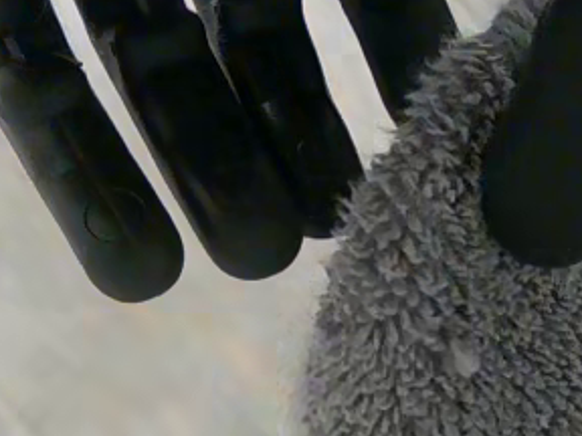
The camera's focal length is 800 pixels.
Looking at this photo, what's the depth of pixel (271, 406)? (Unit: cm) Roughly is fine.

54 centimeters.

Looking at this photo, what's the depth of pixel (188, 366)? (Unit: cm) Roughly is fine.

56 centimeters.

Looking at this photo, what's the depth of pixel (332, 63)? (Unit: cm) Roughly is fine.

62 centimeters.

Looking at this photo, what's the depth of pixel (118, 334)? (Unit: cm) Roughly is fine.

58 centimeters.

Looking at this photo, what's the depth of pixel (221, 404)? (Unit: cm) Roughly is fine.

55 centimeters.

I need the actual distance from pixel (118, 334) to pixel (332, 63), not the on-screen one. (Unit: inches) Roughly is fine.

10 inches.

